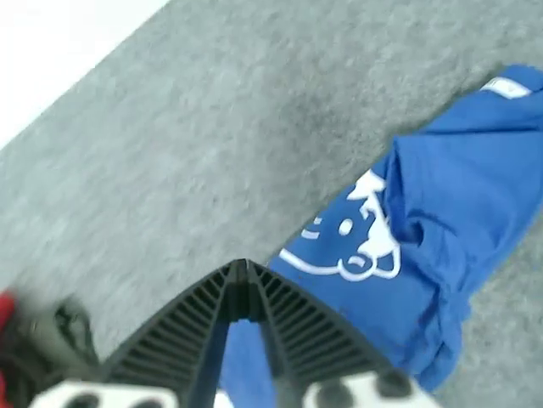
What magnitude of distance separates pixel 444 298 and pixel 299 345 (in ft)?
0.723

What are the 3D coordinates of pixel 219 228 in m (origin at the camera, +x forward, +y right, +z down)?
(0.330, -0.045, 0.020)

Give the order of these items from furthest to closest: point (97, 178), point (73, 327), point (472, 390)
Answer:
point (97, 178) → point (73, 327) → point (472, 390)

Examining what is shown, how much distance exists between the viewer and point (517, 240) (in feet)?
0.906

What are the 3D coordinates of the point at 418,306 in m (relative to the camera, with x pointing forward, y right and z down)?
(0.282, 0.108, 0.074)

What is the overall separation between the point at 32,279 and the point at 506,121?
1.368 ft

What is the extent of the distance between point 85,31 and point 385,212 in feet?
1.038

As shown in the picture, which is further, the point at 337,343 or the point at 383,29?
the point at 383,29

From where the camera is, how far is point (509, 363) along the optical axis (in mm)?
272

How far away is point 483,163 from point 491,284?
89mm

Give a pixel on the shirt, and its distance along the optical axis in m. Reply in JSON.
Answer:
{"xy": [441, 246], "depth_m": 0.273}

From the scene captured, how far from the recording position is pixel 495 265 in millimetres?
274

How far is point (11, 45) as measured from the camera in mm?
325

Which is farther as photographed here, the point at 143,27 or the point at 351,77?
the point at 143,27

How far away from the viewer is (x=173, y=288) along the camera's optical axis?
1.070 feet

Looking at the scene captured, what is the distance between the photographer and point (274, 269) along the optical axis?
29.1 cm

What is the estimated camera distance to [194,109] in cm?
35.7

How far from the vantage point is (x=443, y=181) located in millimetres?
291
